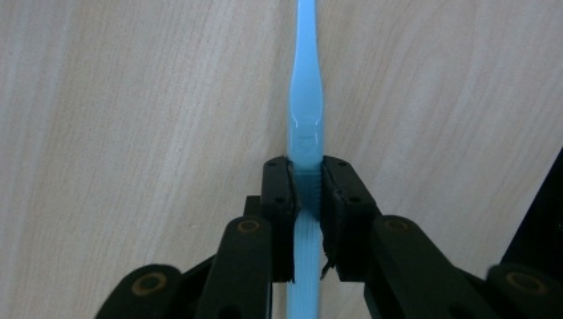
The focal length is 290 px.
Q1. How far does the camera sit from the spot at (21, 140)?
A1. Roughly 10.7 centimeters

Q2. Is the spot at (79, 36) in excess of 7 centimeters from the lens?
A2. Yes

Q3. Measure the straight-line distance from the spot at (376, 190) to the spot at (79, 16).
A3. Roughly 12.6 centimeters

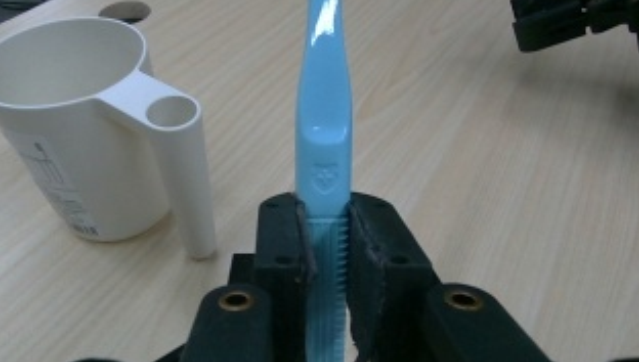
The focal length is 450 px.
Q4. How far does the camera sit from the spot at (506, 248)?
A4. Roughly 25.8 centimeters

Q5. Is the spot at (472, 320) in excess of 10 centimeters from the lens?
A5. No

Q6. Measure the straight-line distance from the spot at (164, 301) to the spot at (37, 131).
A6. Roughly 10.0 centimeters

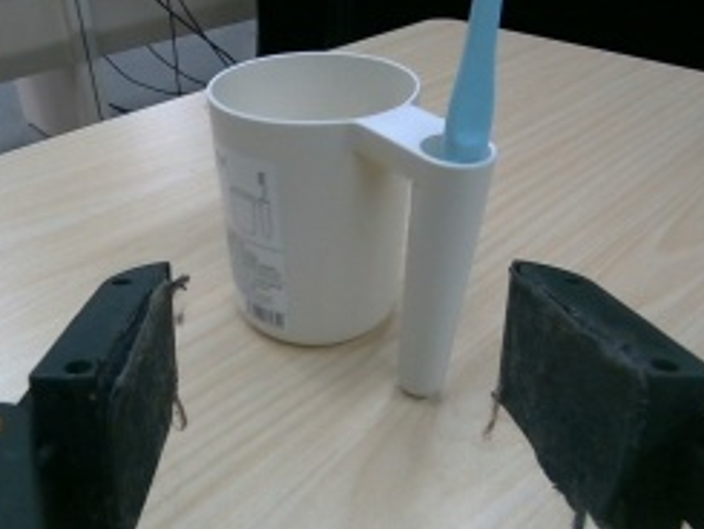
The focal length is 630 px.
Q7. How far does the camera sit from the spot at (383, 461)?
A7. Roughly 20.8 centimeters

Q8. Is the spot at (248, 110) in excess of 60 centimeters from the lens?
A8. No

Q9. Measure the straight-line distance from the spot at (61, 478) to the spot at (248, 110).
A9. Roughly 19.7 centimeters

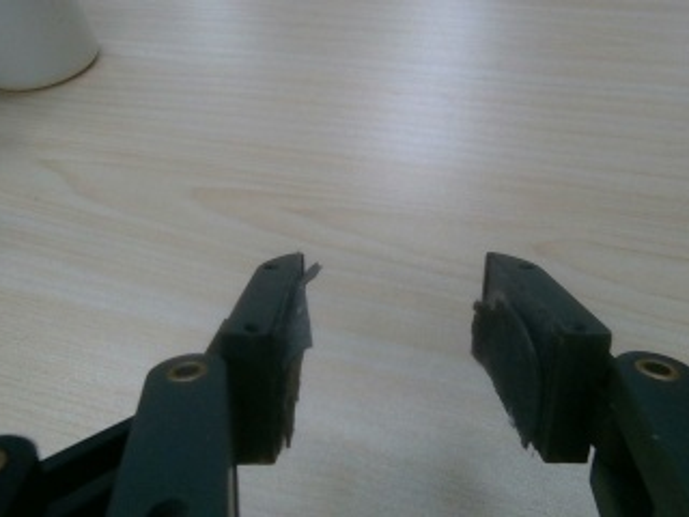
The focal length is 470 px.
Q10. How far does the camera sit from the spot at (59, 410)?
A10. Roughly 14.9 centimeters

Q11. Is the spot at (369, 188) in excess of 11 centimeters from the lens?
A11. Yes

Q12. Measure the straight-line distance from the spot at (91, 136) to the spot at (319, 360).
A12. Roughly 17.7 centimeters

